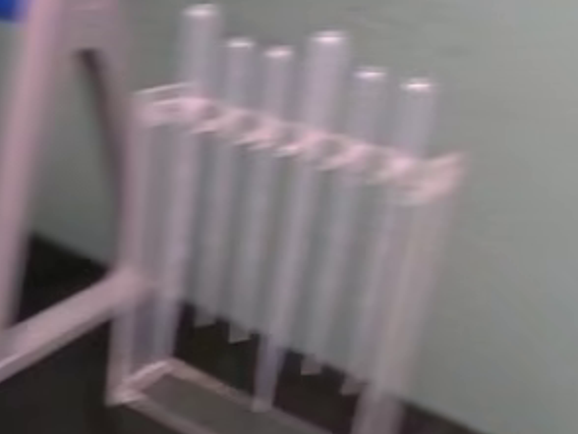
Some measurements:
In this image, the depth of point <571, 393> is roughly 742mm.
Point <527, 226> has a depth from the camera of 718mm.
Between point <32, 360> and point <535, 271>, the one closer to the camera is point <32, 360>.
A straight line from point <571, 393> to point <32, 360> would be 506mm long.
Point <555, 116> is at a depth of 682mm.
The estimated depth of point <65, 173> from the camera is 1032mm.
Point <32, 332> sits 479mm from the camera.
